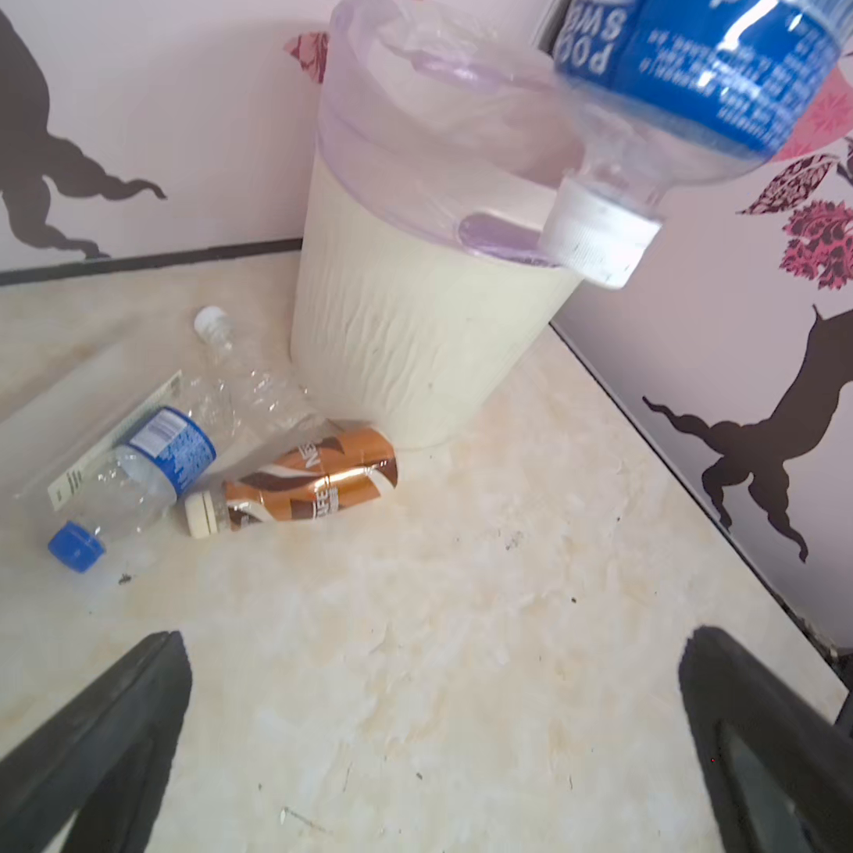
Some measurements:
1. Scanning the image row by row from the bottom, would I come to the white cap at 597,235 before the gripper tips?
No.
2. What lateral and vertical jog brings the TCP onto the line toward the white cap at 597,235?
Translate 49 mm right and 51 mm up.
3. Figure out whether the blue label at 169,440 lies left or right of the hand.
Left.
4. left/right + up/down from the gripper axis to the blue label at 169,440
You'd move 191 mm left and 134 mm down.
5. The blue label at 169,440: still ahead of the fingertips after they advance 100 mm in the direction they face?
yes
